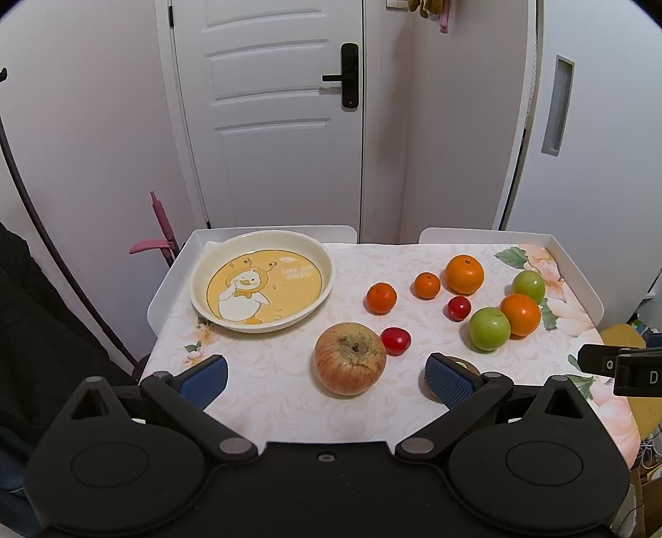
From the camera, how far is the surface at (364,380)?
10.7 inches.
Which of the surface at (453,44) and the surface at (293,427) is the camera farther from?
The surface at (453,44).
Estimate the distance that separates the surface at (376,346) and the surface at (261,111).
46.0 inches.
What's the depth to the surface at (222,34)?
33.6 inches.
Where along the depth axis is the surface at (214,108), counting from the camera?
42.4 inches.
